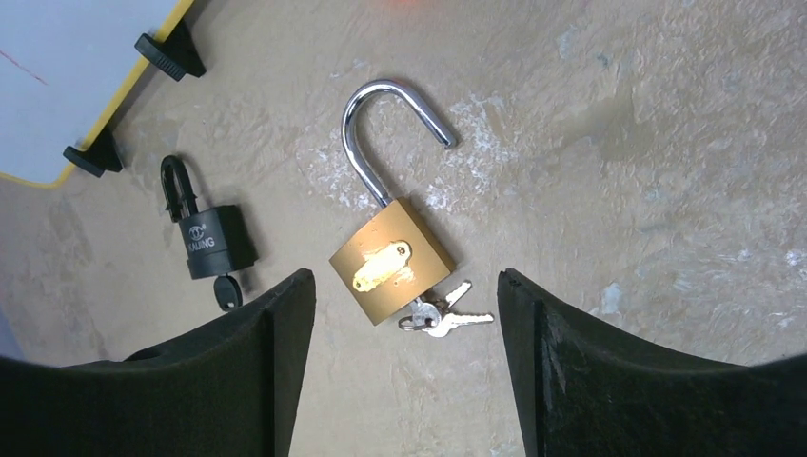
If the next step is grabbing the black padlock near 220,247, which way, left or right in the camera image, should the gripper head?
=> Left
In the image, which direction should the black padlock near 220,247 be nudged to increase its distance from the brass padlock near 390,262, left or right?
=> Left
